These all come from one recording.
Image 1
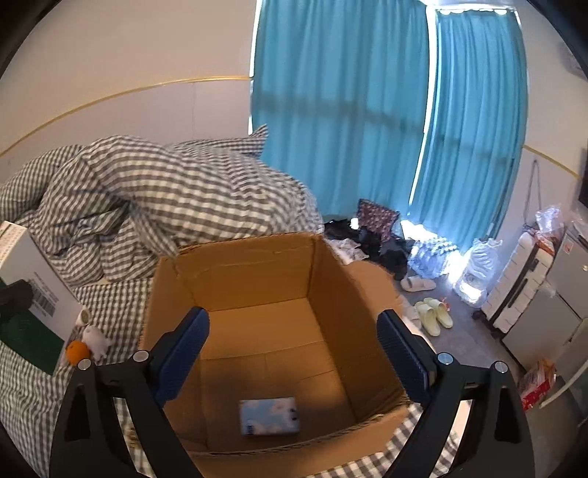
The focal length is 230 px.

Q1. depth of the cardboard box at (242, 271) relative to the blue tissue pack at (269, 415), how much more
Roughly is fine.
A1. Around 13 centimeters.

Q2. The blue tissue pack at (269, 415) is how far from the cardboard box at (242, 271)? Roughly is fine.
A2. Around 22 centimeters.

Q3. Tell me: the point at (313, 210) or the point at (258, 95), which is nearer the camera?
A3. The point at (313, 210).

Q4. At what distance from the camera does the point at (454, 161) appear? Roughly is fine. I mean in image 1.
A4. Around 154 centimeters.

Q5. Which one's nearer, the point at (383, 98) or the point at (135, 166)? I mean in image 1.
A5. The point at (135, 166).

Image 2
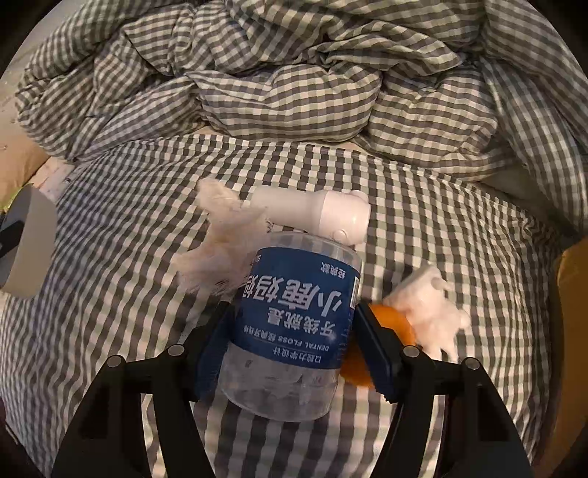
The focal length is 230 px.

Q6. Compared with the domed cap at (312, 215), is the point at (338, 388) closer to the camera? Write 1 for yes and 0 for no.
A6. 1

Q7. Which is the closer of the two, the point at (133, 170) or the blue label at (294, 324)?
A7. The blue label at (294, 324).

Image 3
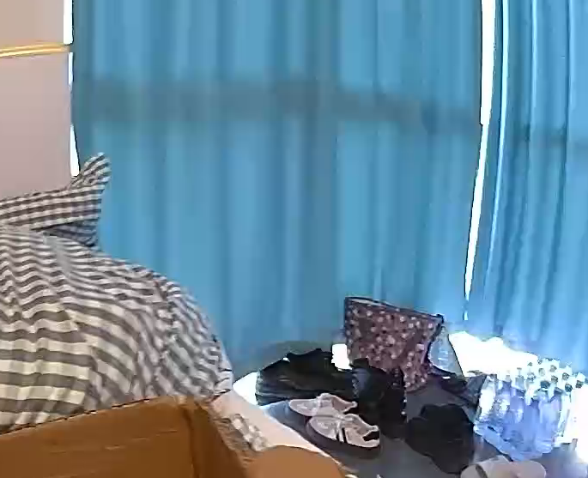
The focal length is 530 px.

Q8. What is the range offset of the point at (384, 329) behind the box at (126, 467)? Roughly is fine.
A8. Around 158 centimeters.

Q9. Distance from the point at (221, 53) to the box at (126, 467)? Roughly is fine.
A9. Around 138 centimeters.

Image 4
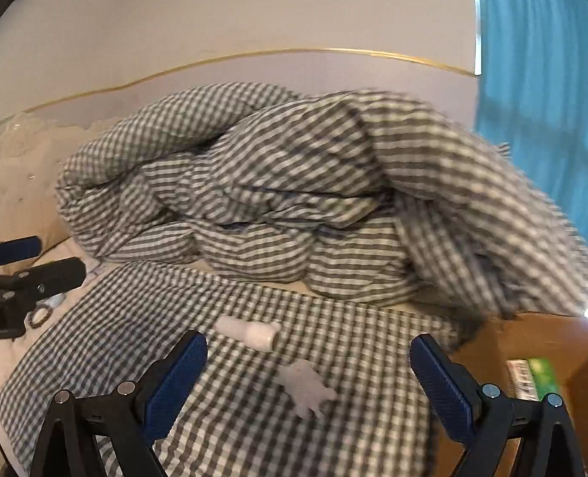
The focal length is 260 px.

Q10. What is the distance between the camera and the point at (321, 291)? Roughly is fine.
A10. Around 45 centimeters.

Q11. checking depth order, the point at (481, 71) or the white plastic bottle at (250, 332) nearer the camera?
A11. The white plastic bottle at (250, 332).

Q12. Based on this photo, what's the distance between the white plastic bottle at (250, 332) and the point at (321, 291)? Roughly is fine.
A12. Around 15 centimeters.

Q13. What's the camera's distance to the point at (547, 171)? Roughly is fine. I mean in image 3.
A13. Around 196 centimeters.

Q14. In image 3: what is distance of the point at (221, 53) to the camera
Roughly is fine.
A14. Around 152 centimeters.

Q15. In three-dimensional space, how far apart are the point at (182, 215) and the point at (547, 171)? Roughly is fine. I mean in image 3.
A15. Around 141 centimeters.

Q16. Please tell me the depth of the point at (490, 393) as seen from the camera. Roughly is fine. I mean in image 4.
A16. Around 6 centimeters.

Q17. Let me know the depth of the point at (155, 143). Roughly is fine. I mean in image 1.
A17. Around 34 centimeters.

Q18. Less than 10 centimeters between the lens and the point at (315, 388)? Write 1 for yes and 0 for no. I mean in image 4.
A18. 0

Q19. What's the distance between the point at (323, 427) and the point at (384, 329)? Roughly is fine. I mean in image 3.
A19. Around 53 centimeters.

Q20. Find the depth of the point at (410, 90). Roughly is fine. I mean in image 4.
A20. Around 98 centimeters.

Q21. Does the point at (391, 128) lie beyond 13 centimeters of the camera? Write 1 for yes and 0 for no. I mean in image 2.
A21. 1

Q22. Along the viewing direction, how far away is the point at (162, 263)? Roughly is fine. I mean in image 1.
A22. Around 30 centimeters.

